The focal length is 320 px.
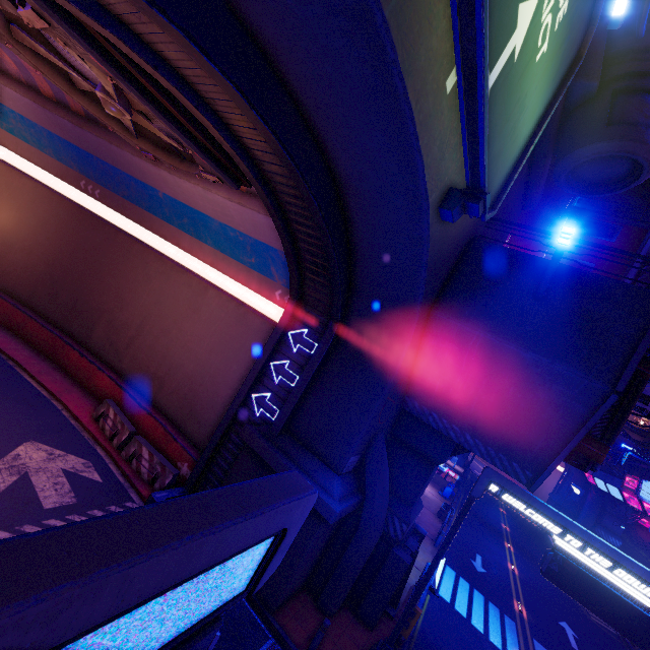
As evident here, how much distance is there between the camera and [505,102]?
19.6 feet

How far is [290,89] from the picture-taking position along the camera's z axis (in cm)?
603

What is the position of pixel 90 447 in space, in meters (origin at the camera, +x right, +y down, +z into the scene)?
(-9.22, 4.82, 12.80)

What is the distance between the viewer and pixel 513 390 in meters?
9.75

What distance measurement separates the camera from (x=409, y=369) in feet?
38.1

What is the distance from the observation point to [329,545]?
1178cm

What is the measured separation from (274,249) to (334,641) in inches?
530

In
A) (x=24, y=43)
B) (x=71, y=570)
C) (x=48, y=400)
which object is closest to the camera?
(x=71, y=570)

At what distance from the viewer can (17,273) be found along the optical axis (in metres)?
18.3

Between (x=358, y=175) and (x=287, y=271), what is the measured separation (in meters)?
6.22

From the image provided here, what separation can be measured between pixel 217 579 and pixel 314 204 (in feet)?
25.0

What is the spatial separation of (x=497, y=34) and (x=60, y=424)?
693 inches

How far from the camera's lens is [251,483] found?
7.13 ft

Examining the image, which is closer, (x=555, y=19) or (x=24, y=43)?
(x=555, y=19)

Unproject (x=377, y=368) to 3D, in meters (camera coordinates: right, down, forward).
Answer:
(1.77, 1.46, 11.02)

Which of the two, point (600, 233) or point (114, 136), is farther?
point (600, 233)

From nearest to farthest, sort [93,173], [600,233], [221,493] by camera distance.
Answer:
[221,493] → [93,173] → [600,233]

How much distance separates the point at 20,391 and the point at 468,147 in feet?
59.8

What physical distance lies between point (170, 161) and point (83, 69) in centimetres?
301

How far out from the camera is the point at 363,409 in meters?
10.9

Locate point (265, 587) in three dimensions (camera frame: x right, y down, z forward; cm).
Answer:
(-188, 829, 1027)

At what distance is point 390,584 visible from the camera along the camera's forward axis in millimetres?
11570

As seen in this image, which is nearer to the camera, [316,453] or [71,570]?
[71,570]
